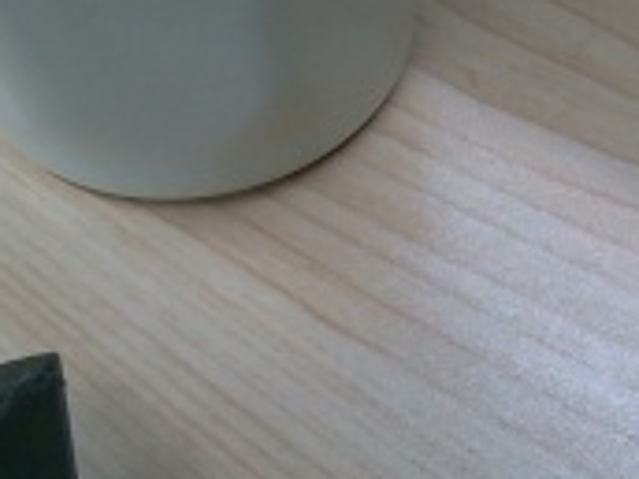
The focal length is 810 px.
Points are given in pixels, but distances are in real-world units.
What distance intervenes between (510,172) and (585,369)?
3.2cm

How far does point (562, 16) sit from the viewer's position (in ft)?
0.437

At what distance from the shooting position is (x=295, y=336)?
0.106 m

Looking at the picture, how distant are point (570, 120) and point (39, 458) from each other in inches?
3.47

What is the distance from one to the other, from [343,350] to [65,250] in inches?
1.66

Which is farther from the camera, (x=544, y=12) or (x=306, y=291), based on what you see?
(x=544, y=12)

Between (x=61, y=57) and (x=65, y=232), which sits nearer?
(x=61, y=57)

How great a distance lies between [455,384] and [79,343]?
49 millimetres

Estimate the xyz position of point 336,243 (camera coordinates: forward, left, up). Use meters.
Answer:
(0.113, -0.003, -0.001)

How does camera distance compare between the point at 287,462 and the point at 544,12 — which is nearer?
the point at 287,462

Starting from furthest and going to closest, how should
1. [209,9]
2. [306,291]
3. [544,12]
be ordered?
[544,12] → [306,291] → [209,9]

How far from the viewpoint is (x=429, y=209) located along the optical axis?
0.115 meters

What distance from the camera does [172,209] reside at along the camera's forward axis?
0.119 metres

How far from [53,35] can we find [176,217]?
0.035 metres

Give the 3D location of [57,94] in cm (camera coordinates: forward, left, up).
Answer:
(9.9, 3.0, 1.6)

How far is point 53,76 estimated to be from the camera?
0.313ft

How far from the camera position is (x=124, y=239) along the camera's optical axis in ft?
0.382

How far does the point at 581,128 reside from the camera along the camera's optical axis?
0.396ft

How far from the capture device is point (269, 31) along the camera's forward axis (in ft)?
0.308

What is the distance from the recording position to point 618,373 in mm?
99

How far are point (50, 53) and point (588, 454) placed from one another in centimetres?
7.7

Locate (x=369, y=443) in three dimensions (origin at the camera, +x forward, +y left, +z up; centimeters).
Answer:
(9.8, -0.6, -2.5)

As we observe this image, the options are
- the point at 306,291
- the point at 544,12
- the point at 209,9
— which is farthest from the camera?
the point at 544,12
